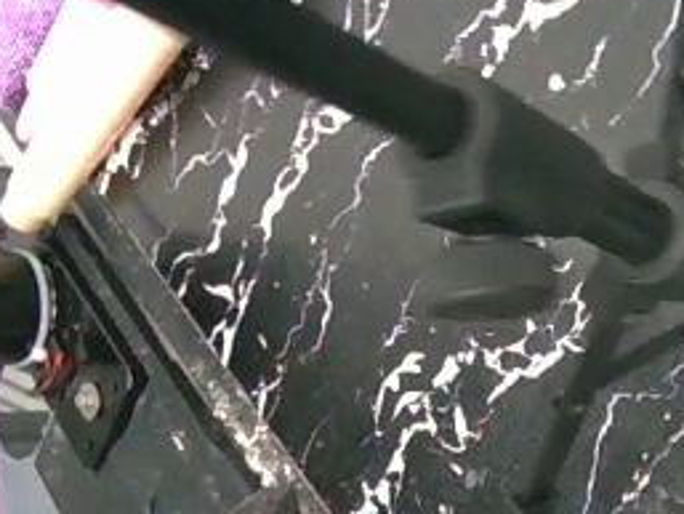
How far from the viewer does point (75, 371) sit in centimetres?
57.9

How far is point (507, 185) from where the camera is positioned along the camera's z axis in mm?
155

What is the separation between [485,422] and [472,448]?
12 mm

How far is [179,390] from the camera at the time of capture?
52.5 cm

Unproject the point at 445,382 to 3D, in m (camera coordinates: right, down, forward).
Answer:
(0.039, 0.047, 0.387)

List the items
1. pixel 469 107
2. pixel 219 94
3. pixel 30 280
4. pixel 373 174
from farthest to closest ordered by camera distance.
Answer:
pixel 30 280, pixel 219 94, pixel 373 174, pixel 469 107

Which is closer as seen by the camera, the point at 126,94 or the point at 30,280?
the point at 126,94

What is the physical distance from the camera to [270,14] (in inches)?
4.78

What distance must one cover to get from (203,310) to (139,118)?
112mm

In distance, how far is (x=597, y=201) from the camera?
17.0 centimetres

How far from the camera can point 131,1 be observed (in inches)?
4.40

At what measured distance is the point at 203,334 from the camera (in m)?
0.503

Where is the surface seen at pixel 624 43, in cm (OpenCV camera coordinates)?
(9.2, -6.9, 34.0)

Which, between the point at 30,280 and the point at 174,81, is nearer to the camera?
the point at 174,81

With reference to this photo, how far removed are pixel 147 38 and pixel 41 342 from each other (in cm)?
18.4

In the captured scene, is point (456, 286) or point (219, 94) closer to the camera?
point (456, 286)

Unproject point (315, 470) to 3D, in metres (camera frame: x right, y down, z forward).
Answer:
(-0.011, 0.090, 0.439)

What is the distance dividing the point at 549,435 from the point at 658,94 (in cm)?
11.6

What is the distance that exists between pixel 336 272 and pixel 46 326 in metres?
0.218

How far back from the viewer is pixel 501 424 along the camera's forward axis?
1.200 ft

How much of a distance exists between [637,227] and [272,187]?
0.302 m

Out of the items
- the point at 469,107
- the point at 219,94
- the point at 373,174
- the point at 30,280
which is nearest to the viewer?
the point at 469,107

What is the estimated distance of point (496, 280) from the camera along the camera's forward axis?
161 millimetres
